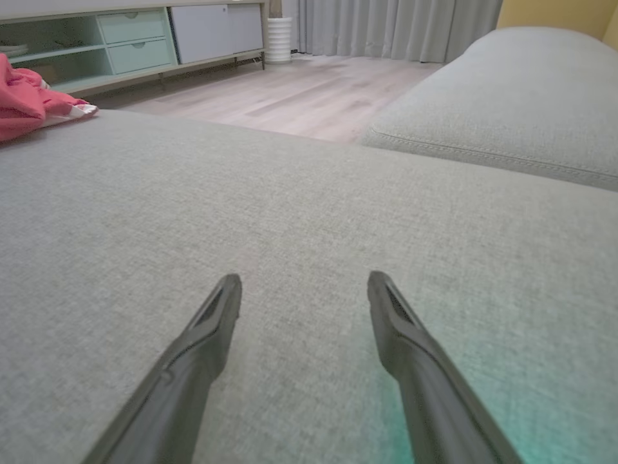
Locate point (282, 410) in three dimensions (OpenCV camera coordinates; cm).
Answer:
(-0.7, 5.1, 8.6)

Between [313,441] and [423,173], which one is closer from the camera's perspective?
[313,441]

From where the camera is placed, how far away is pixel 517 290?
12.3 centimetres

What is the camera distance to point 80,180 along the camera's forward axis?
216 millimetres

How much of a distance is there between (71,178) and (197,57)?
2443 millimetres

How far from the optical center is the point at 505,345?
102mm

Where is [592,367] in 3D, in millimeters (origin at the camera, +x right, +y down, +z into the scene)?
(89, 42, 95)

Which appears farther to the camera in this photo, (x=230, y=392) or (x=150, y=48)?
(x=150, y=48)

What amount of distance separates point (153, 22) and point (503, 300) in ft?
8.084

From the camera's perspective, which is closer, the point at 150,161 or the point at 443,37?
the point at 150,161

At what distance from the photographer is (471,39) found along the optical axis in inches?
116.82

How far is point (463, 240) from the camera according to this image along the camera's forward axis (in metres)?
0.151

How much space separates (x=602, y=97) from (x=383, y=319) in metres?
0.593

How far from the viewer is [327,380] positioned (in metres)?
0.093

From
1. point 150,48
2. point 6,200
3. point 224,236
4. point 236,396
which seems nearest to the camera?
point 236,396

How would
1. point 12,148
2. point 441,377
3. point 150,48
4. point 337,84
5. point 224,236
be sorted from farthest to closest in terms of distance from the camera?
point 337,84
point 150,48
point 12,148
point 224,236
point 441,377

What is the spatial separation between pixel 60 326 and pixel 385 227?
144mm

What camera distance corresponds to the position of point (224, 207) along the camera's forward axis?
0.178 metres

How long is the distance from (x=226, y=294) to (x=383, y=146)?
0.408 meters

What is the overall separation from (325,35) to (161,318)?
13.364 feet

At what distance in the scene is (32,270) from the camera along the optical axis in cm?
13.8

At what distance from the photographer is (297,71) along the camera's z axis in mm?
2837

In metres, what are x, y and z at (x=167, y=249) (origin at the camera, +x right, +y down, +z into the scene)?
(-0.066, 0.008, 0.147)
